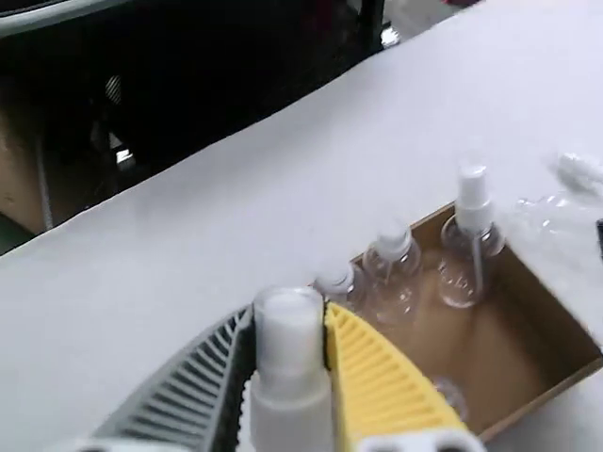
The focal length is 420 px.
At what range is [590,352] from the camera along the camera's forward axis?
0.271 metres

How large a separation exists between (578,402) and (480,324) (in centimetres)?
8.0

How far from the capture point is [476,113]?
0.426 metres

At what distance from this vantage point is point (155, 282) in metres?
0.455

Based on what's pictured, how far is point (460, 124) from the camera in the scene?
0.426 metres

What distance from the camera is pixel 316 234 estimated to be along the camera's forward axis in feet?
1.384

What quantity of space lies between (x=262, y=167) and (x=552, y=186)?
0.286 m

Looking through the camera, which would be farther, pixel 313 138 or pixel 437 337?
pixel 313 138

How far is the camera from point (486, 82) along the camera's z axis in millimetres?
437

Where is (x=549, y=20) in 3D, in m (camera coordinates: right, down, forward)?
(0.263, -0.219, 0.448)

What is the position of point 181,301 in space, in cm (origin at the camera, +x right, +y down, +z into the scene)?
(-12.1, 7.5, 43.3)

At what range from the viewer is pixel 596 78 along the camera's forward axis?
0.403m

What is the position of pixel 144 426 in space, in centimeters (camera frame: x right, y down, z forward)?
(-2.9, 3.7, 8.0)

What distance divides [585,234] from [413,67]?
0.247 meters

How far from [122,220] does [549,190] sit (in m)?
0.455

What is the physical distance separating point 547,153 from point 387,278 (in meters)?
0.188

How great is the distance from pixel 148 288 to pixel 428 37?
1.366 feet

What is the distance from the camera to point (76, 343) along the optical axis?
0.447 m

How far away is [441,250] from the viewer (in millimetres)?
365

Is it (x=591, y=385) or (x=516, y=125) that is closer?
(x=591, y=385)

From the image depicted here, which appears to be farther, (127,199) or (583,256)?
(127,199)
